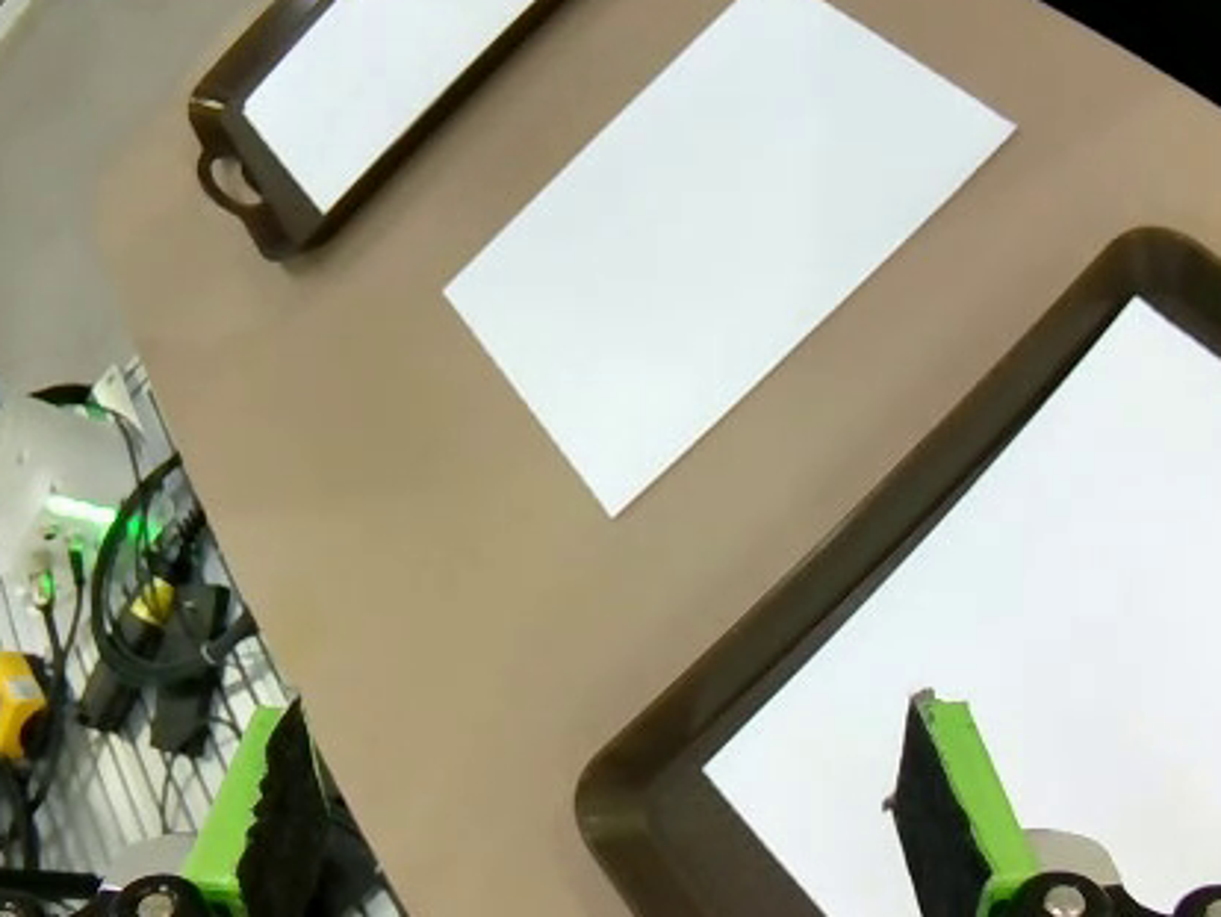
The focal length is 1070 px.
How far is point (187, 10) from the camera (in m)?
2.976
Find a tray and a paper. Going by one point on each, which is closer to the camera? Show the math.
Tray: at (706, 894), depth ≈ 45.1 cm
Paper: at (791, 145), depth ≈ 58.1 cm
Compare the depths: 45.1 < 58.1
Closer: tray
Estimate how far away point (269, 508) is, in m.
0.684
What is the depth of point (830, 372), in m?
0.522
